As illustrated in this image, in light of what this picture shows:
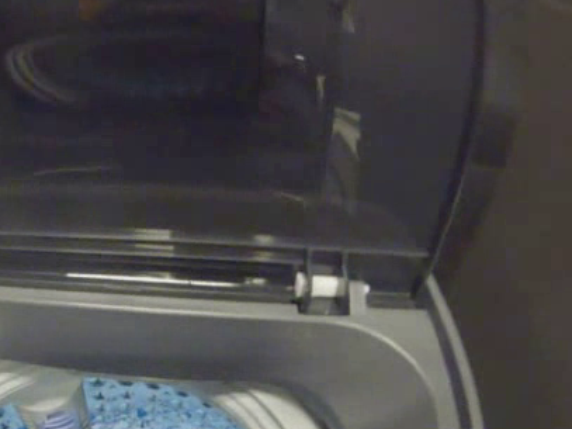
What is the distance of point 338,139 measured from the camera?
0.746 ft

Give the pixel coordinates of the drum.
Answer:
[290, 428]

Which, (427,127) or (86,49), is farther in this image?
(427,127)

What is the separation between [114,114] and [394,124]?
0.14 meters

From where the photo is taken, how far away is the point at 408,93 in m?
0.22

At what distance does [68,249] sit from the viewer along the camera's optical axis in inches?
9.24

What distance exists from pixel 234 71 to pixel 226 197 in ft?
0.26

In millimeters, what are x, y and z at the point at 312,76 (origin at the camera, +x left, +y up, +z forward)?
(-17, 71, 204)

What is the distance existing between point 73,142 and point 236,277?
0.405 ft

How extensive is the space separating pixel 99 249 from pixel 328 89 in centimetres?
15.7

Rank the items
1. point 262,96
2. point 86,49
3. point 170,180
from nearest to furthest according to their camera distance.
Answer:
point 86,49 → point 262,96 → point 170,180

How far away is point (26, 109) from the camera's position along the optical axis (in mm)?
188

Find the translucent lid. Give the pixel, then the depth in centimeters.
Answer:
[135,92], 19.5 centimeters

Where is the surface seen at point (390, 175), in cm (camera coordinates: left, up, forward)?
(-5.7, 2.5, 24.4)

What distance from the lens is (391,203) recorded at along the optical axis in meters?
0.25

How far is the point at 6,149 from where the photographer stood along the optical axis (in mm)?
200

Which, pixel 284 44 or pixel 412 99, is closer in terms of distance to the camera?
pixel 284 44

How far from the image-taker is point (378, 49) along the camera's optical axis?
0.20m

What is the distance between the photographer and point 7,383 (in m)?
0.20

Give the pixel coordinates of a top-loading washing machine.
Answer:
(107, 372)
